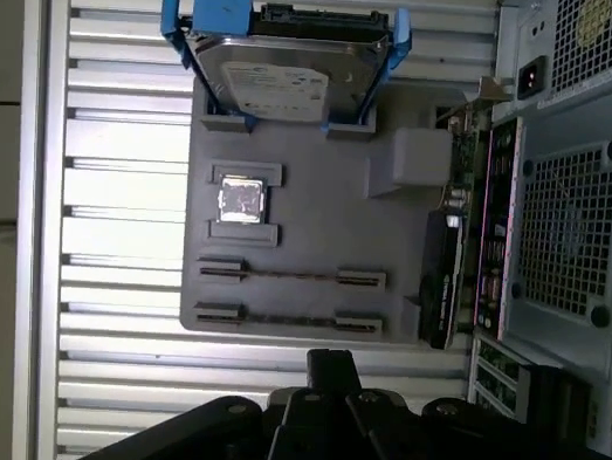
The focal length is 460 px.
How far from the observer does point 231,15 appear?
21.3cm

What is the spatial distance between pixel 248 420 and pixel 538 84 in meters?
0.314

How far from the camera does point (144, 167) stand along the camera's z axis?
371mm

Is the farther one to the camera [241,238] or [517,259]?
[241,238]

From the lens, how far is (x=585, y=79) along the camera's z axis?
0.252 m

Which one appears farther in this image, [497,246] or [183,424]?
[497,246]

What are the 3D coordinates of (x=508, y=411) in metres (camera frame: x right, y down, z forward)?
(0.136, 0.122, 0.308)

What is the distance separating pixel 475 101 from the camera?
262mm

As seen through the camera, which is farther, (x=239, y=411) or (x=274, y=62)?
(x=274, y=62)

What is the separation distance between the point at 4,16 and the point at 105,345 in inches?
43.43

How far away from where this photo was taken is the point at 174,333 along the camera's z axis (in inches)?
14.76

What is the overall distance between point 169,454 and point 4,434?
1.404 meters

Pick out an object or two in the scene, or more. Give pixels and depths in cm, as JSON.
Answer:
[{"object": "holder", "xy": [309, 189], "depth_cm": 36.7}, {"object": "small square processor chip", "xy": [240, 198], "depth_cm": 35.4}, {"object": "expansion card", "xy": [439, 279], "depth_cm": 30.3}]

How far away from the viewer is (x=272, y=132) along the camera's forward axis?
0.364m

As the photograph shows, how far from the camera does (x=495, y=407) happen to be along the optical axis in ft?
1.083

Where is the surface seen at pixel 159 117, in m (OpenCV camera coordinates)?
(-0.117, -0.090, 0.370)

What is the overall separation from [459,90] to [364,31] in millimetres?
182

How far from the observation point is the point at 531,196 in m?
0.303
